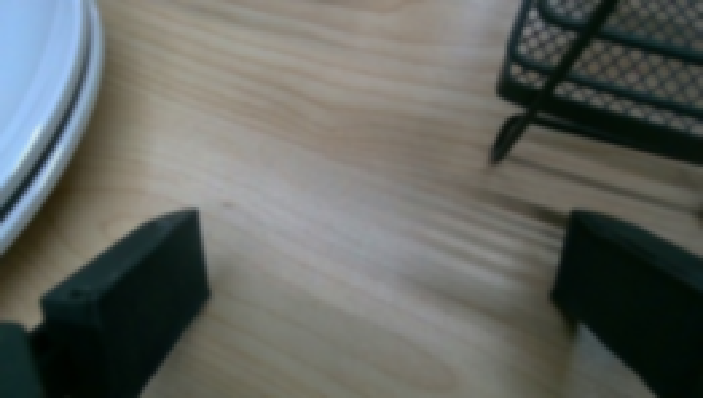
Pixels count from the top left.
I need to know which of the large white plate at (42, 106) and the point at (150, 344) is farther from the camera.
large white plate at (42, 106)

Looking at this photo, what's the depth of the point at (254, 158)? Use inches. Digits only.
4.5

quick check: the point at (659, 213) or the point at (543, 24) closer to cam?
point at (659, 213)

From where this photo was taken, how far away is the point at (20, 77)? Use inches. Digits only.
4.4

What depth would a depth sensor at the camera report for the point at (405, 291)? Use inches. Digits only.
3.7

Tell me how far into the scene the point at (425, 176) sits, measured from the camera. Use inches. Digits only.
4.4

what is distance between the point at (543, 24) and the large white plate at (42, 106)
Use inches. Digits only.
6.6

